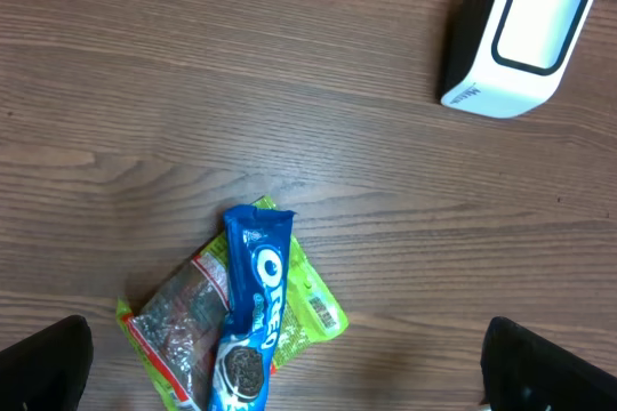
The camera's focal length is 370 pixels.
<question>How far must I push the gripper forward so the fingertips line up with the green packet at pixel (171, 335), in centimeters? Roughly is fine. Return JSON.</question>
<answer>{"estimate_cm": 15}</answer>
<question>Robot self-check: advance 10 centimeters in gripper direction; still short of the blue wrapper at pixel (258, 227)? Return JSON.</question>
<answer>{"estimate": true}</answer>
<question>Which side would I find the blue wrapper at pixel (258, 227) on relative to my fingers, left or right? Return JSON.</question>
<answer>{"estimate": "left"}</answer>
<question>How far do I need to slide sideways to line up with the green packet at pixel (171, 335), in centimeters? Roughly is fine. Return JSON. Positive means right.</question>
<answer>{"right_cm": -9}</answer>
